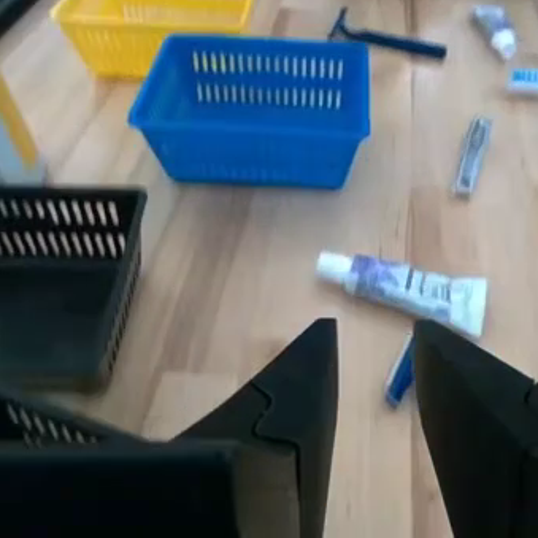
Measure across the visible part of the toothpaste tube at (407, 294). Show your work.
Real size ≈ 9.7 cm
Endpoints: (321, 278), (485, 310)
Size in pixels = √((485 - 321)² + (310 - 278)²) = 167 px
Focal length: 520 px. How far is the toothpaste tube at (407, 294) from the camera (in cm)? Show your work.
Distance = focal length × real size / size in pixels = 520 × 9.7 / 167 = 30.2 cm
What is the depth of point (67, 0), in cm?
41.4
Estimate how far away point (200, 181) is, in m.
0.365
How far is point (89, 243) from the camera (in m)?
0.300
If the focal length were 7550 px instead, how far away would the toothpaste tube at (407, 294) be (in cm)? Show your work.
Distance = focal length × real size / size in pixels = 7550 × 9.7 / 167 = 438.5 cm
